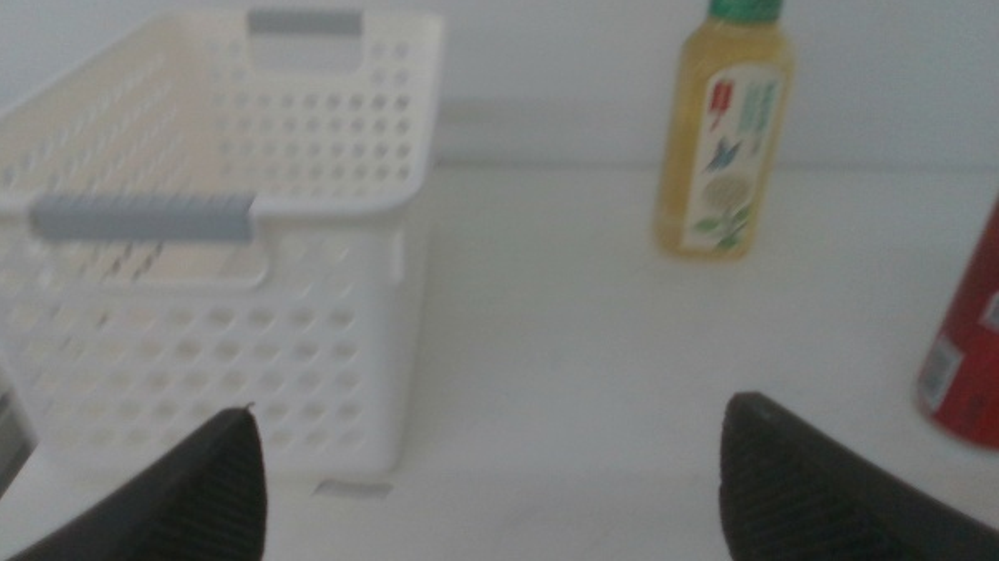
(1) Turned upside down, would this picture show the bottle at pixel (735, 65) on the gripper's right?
1. yes
2. no
Solution: 2
(2) If a grasp were aimed at the exact centre of this view, on which side of the gripper would the bottle at pixel (735, 65) be, left or right?
1. right
2. left
Solution: 1
(3) Compared with the spot now at the image centre, does the basket at pixel (178, 206) slip out of the picture earlier or later when the camera turns left?
1. later
2. earlier
Solution: 1
